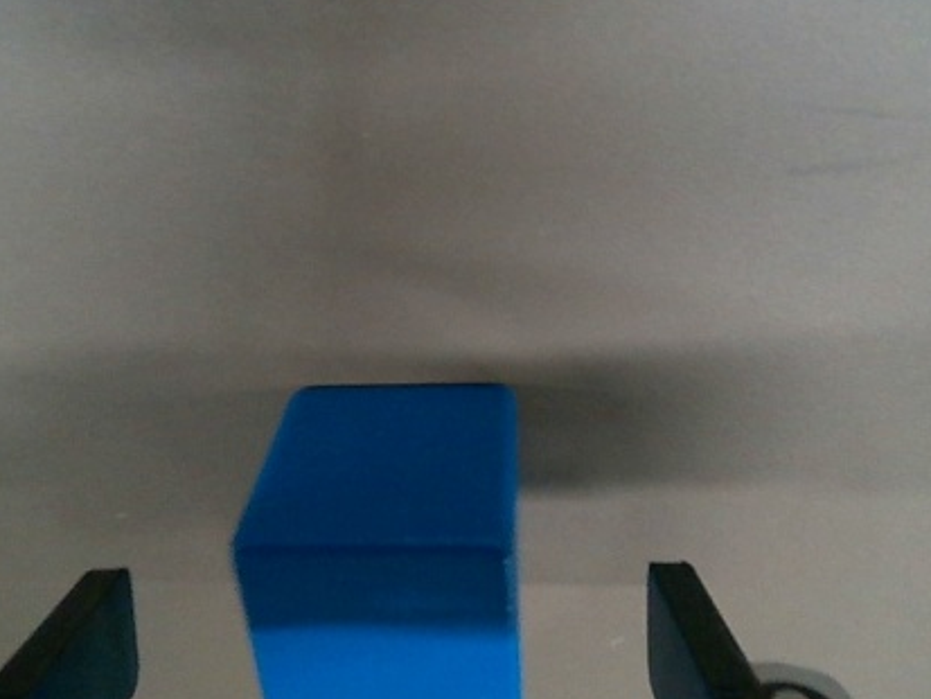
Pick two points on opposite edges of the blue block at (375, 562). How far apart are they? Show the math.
True span ≈ 4.8 cm
Endpoints: (235, 562), (512, 562)
Apparent span = 512 − 235 = 277 px
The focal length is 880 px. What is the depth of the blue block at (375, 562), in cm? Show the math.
Distance = focal length × true span / apparent span = 880 × 4.8 / 277 = 15.2 cm
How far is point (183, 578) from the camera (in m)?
0.216
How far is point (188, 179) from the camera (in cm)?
17.2
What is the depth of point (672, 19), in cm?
15.3
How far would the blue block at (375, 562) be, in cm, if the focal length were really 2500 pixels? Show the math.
Distance = focal length × true span / apparent span = 2500 × 4.8 / 277 = 43.3 cm
